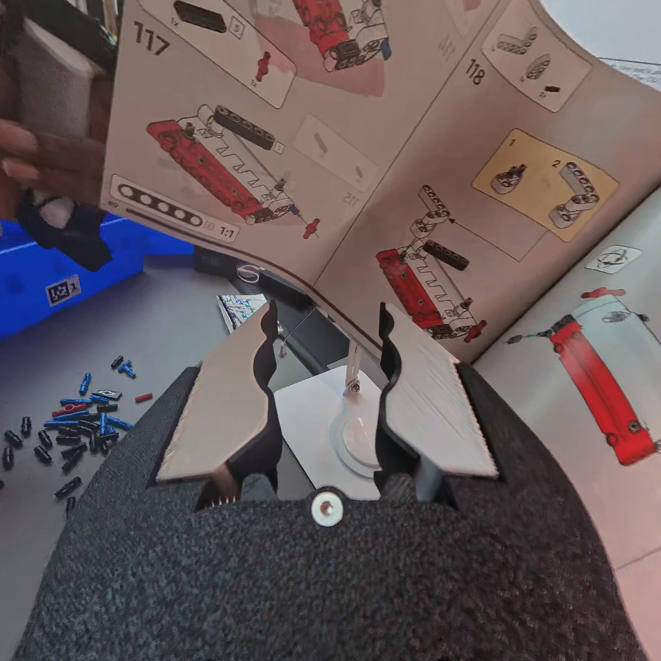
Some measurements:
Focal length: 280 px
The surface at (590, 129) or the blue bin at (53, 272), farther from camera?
That's the blue bin at (53, 272).
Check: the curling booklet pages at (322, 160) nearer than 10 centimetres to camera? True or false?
false
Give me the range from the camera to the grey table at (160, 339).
Roughly 36.5 centimetres from the viewpoint.
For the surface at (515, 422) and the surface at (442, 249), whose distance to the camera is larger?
The surface at (442, 249) is deeper.
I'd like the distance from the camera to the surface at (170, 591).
About 4.2 centimetres.
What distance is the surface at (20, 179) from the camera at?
16.5 centimetres or so.
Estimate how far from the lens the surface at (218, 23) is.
About 10.3 centimetres.
